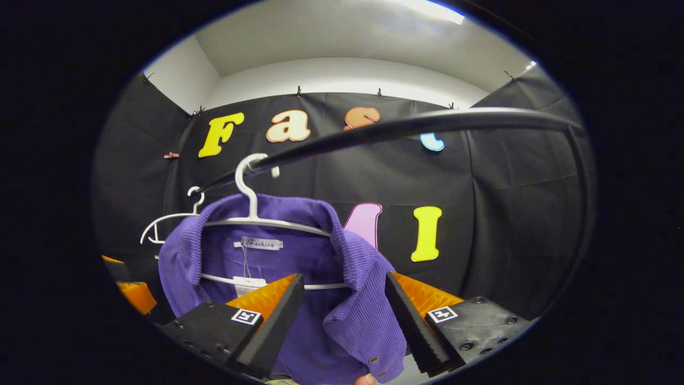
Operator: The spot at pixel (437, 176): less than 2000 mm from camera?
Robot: yes
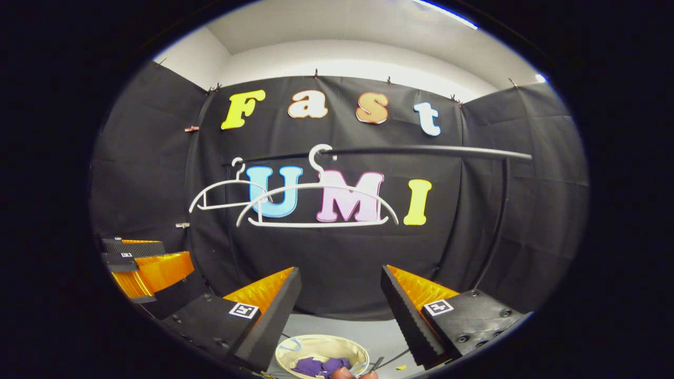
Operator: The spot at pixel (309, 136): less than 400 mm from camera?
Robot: no
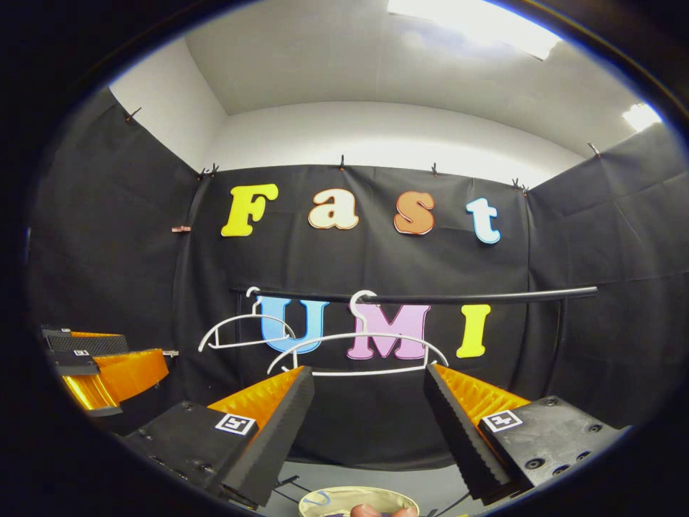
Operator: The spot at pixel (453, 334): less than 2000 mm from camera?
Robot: yes
